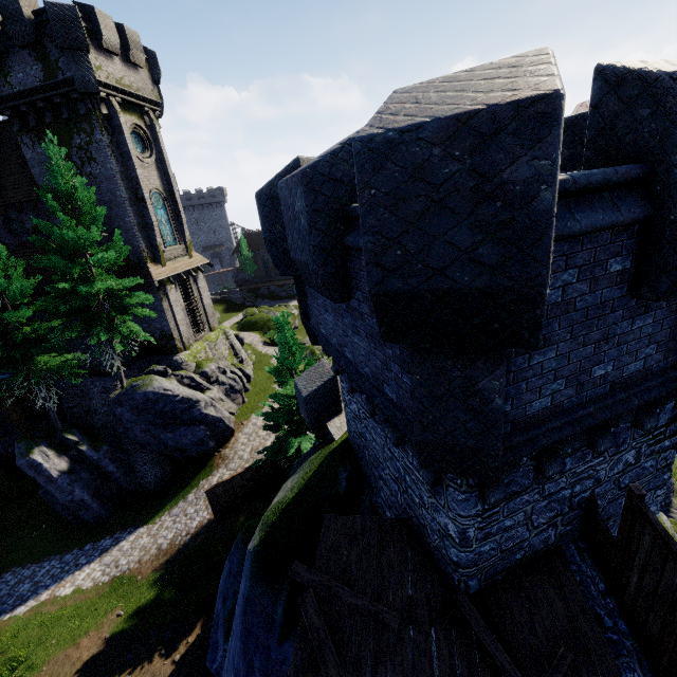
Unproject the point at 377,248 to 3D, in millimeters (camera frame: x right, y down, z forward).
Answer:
(317, -743, 2779)

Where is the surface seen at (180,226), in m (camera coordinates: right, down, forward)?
(-12.12, -8.56, 25.95)

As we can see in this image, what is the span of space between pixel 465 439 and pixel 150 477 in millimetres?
26114

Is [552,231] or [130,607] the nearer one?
[552,231]

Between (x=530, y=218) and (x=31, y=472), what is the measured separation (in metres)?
27.8

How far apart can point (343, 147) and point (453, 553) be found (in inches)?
235

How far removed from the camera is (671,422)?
5816 mm

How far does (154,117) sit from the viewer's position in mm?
23562

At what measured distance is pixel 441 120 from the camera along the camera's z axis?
2.27m

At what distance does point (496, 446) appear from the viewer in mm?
3449

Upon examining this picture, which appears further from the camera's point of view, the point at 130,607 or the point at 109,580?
the point at 109,580

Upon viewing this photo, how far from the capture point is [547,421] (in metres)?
3.78

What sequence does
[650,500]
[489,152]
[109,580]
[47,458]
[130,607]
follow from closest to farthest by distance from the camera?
1. [489,152]
2. [650,500]
3. [130,607]
4. [109,580]
5. [47,458]

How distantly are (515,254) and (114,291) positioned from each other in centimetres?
2000

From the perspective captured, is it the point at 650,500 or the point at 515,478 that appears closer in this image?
the point at 515,478

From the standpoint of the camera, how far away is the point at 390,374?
437cm

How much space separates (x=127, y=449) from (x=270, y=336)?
19756 millimetres

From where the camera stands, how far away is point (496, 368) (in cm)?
313

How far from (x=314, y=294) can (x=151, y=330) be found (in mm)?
21973

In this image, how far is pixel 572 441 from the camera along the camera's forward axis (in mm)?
4340

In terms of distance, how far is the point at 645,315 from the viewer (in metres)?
3.84

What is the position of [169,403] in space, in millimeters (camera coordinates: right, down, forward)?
(-10382, 4003, 20828)

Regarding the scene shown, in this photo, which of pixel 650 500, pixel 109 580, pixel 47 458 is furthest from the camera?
pixel 47 458
